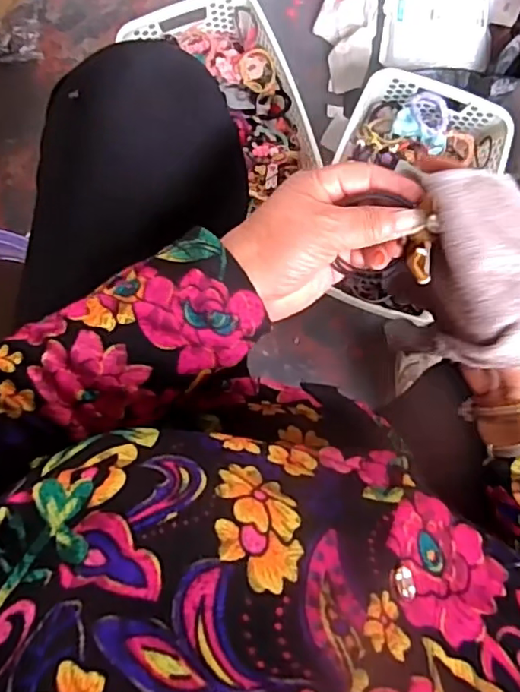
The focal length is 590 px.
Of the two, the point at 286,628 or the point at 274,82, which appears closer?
the point at 286,628

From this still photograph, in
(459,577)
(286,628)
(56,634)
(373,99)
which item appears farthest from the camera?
(373,99)

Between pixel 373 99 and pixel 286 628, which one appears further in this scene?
pixel 373 99

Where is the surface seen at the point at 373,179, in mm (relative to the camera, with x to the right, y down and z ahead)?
(67, -99, 332)

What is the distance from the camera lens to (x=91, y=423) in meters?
0.313

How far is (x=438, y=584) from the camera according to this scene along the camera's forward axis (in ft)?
0.805

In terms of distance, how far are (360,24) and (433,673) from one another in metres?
0.793

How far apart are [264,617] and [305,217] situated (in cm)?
19.0

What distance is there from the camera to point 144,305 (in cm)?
31.3

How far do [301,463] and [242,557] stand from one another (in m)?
0.068

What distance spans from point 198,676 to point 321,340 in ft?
2.039

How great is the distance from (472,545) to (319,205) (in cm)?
17.9

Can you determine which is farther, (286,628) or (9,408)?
(9,408)

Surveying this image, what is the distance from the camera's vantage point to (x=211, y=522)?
22.8 cm

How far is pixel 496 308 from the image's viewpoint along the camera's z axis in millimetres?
300

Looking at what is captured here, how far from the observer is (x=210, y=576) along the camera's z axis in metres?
0.216

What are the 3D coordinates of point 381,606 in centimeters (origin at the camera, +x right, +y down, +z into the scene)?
(4.2, 8.7, 22.1)

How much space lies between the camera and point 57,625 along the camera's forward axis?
0.193m

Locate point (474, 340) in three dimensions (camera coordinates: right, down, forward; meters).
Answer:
(0.115, -0.006, 0.318)

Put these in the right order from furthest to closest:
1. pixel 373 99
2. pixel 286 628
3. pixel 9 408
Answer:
pixel 373 99 > pixel 9 408 > pixel 286 628

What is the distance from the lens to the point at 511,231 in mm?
303

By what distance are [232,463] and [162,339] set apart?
0.279 feet

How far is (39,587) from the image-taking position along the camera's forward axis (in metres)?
0.209
